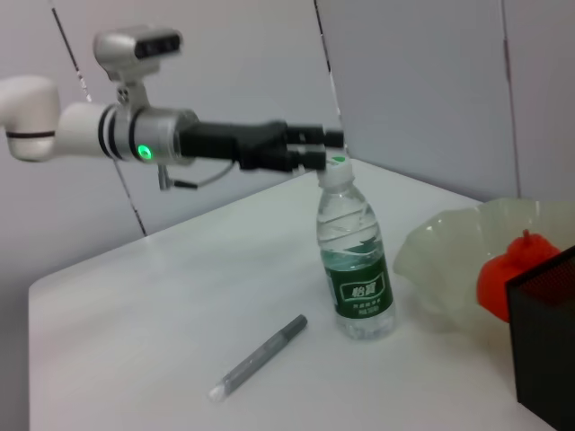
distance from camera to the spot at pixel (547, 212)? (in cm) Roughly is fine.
58 cm

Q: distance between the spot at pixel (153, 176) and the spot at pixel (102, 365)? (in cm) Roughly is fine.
38 cm

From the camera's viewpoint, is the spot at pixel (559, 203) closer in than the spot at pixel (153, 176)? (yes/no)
Yes

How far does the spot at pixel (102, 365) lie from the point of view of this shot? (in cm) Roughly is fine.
59 cm

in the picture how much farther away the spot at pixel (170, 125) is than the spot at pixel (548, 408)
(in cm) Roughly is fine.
11 cm

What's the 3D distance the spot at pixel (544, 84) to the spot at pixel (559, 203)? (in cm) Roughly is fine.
13 cm

